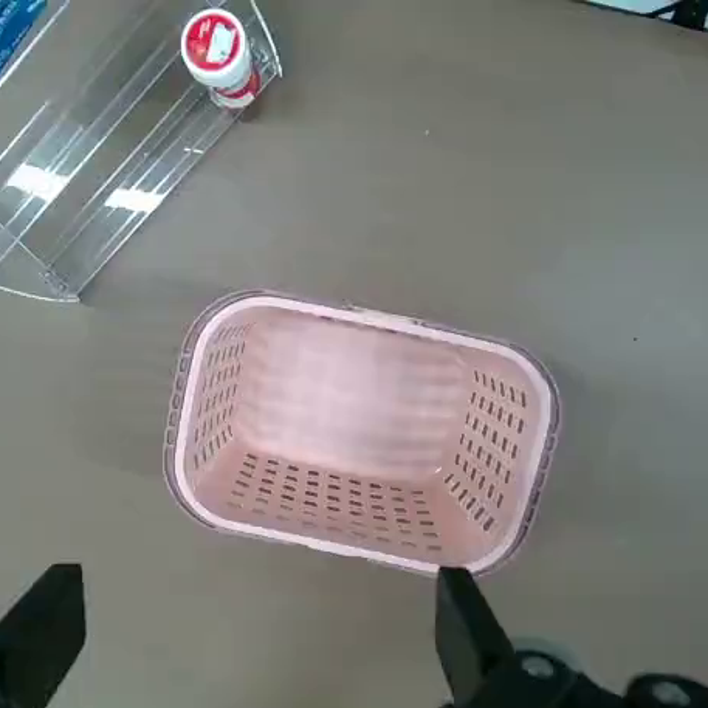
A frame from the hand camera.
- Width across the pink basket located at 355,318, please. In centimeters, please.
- 20.0 cm
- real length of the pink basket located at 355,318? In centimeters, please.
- 30.1 cm
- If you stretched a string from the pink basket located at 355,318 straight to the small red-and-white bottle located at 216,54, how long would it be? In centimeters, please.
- 24.3 cm
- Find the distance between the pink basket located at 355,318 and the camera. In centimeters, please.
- 46.5 cm
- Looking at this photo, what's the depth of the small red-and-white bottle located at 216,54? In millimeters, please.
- 484 mm
